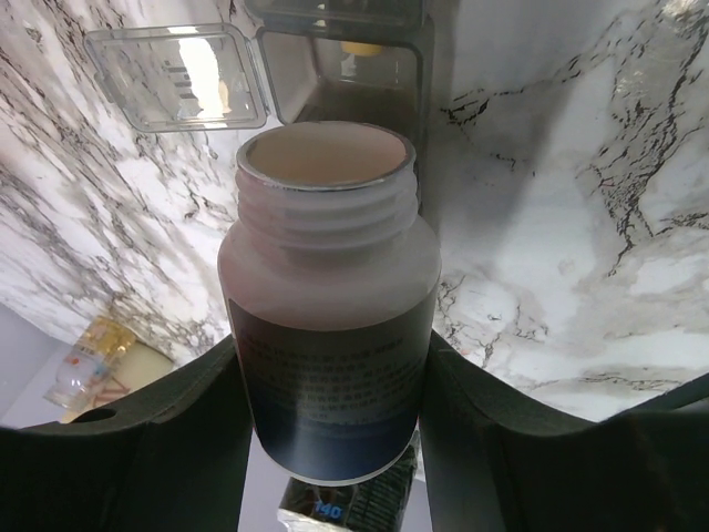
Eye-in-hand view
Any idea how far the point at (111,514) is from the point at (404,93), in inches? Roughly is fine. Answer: Around 4 inches, point to point.
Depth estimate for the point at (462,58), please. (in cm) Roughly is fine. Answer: Somewhere near 10 centimeters.
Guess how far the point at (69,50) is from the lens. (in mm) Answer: It's roughly 150 millimeters from the lens.
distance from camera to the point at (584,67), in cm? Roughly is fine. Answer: About 10 centimeters from the camera.
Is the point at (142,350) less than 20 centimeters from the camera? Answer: Nope
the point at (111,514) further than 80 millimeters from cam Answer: Nope
